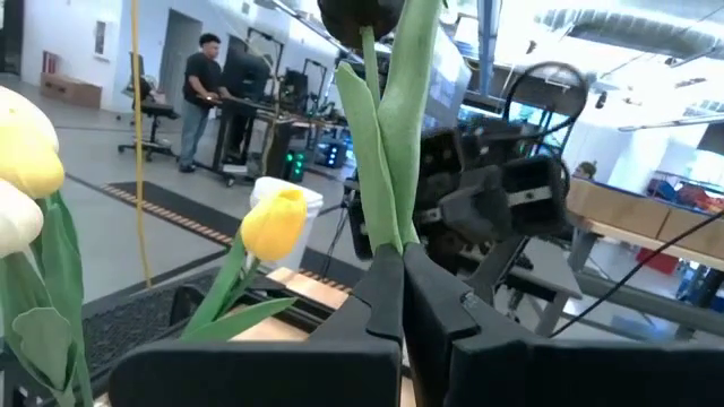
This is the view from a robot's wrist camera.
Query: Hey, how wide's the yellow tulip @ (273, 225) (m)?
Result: 0.044 metres, roughly.
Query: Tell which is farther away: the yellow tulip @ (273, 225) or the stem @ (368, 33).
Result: The yellow tulip, by depth.
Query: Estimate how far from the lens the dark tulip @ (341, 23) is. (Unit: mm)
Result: Maybe 146 millimetres.
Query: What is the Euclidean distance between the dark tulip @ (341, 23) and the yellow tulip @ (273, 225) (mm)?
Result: Approximately 111 millimetres.
